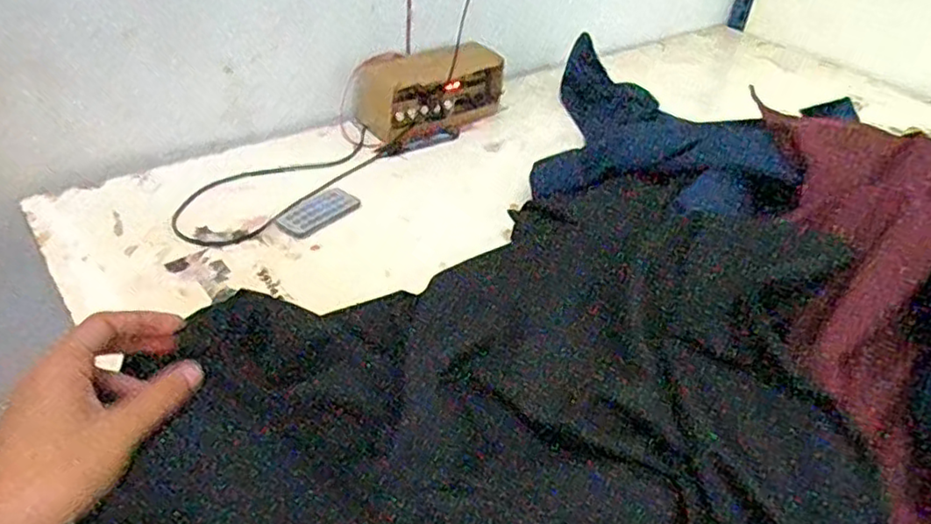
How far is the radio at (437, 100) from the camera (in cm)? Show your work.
Opposite edges: (351, 107), (503, 81)
True span across the view: about 19.7 cm
Apparent span = sqrt((503 - 351)^2 + (107 - 81)^2) = 154 px
Focal length: about 650 px
Depth = focal length * true span / apparent span = 650 * 19.7 / 154 = 83.1 cm
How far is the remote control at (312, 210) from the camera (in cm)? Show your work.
Opposite edges: (283, 232), (350, 194)
True span across the view: about 8.0 cm
Apparent span = sqrt((350 - 283)^2 + (232 - 194)^2) = 77 px
Depth = focal length * true span / apparent span = 650 * 8.0 / 77 = 67.5 cm
